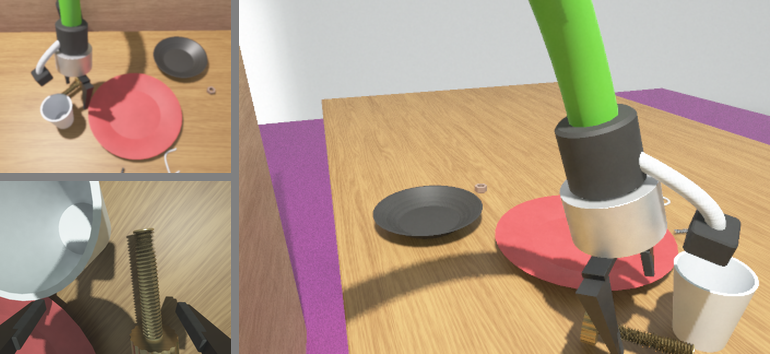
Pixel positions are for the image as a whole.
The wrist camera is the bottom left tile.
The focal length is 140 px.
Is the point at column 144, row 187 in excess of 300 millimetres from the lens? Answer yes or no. No
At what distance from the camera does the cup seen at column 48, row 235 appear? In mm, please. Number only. 115
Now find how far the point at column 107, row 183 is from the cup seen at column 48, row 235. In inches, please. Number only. 2.6
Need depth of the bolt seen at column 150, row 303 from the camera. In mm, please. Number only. 102
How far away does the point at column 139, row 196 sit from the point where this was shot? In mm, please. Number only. 115
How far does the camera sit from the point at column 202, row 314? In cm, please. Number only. 12.3
